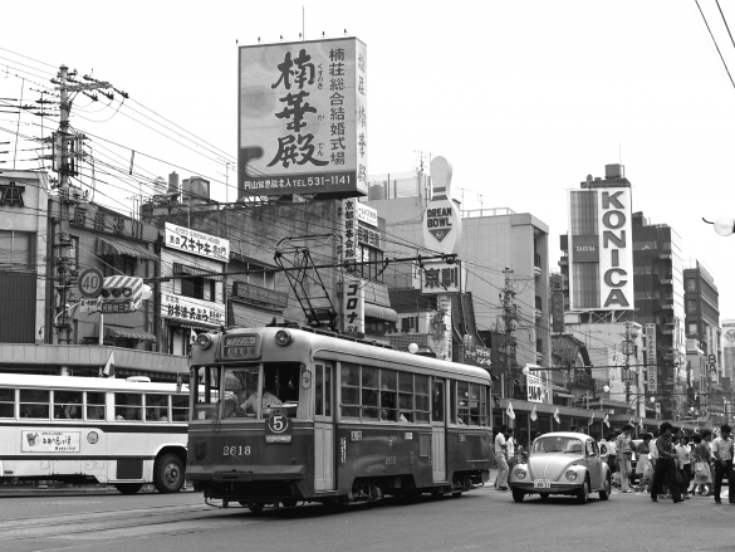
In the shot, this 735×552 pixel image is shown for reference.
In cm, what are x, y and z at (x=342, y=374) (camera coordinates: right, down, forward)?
(-44, 172, 1961)

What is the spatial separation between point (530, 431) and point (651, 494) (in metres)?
48.5

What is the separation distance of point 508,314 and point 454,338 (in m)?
6.18

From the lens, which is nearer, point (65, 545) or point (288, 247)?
point (65, 545)

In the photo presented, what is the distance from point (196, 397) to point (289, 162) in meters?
41.4

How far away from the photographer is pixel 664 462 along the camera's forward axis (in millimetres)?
23404

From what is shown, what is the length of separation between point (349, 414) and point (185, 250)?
28875 millimetres

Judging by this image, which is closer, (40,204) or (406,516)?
(406,516)

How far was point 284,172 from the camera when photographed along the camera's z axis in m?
60.1

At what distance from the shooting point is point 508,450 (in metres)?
31.4

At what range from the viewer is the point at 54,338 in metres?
40.8

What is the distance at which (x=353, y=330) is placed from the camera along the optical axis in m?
53.9

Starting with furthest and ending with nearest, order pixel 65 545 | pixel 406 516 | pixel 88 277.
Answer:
pixel 88 277, pixel 406 516, pixel 65 545

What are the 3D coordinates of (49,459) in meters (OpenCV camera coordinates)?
(-7.40, 4.27, 25.97)

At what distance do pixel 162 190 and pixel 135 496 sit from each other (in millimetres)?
38812

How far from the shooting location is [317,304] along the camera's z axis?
6201 cm

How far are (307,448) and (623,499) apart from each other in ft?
31.2

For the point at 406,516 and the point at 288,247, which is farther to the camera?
the point at 288,247

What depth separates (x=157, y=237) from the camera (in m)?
46.4

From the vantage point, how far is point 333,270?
194 ft

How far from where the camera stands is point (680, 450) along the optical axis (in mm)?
26932

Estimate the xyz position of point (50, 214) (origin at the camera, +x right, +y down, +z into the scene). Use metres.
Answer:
(-11.82, -2.30, 41.66)

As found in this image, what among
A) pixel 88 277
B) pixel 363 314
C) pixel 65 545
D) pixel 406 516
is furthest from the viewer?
pixel 363 314
